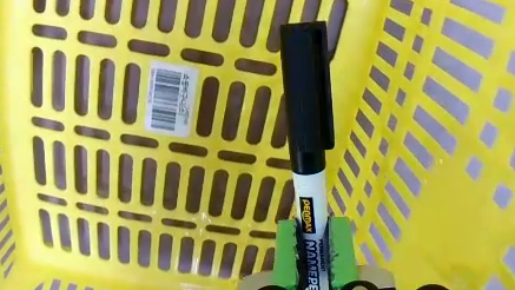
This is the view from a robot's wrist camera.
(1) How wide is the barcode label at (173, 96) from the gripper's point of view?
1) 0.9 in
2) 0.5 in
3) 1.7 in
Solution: 1)
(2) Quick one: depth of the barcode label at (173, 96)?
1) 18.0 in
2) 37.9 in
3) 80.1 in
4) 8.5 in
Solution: 4)
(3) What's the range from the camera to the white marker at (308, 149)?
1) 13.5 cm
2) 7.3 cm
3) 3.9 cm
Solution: 1)
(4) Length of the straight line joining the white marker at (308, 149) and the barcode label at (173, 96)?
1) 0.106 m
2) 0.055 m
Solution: 1)
